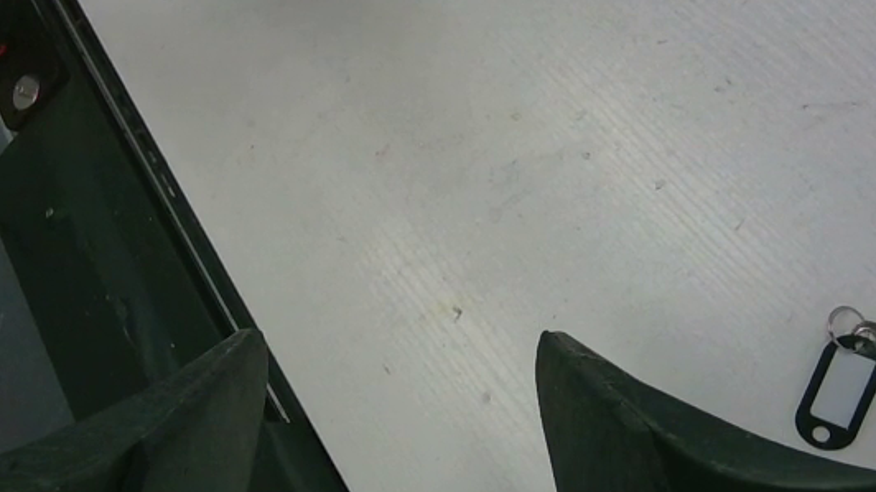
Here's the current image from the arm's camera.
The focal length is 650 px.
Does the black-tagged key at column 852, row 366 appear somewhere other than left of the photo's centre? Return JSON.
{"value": "yes"}

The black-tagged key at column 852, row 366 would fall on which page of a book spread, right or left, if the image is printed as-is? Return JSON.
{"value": "right"}

